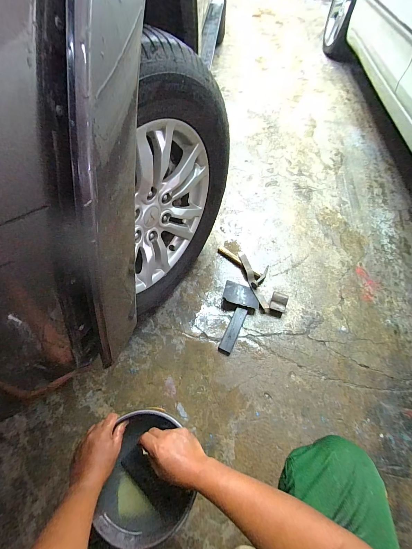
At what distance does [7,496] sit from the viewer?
67.9 centimetres

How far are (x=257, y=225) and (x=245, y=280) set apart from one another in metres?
0.328

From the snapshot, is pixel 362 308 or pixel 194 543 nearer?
pixel 194 543

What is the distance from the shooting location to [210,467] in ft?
1.542

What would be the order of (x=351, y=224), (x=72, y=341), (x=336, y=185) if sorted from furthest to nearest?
(x=336, y=185), (x=351, y=224), (x=72, y=341)

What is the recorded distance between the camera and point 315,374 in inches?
33.10

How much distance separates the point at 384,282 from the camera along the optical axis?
103.9 cm

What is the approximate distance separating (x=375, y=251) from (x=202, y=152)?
3.003ft

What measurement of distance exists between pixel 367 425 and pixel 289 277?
21.61 inches

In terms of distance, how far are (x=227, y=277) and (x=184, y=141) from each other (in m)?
0.535

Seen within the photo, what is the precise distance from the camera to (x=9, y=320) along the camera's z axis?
229 mm

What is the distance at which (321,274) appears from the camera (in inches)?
41.20

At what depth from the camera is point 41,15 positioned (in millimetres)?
179

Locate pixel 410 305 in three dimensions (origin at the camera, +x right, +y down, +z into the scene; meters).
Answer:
(0.785, 0.118, 0.967)

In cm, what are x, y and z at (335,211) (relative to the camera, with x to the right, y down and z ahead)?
(64.6, -31.6, 125.6)

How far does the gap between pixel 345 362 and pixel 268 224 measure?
66.2cm

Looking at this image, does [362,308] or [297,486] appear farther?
[362,308]

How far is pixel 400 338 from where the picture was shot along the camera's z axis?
90.3 cm

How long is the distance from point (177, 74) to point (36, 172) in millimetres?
422

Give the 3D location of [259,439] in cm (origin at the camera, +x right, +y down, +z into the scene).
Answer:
(15.9, 49.2, 74.8)

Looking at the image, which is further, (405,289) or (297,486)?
(405,289)

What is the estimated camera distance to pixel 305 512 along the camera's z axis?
0.383 metres

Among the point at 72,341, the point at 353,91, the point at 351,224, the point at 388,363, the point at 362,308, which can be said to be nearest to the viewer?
the point at 72,341
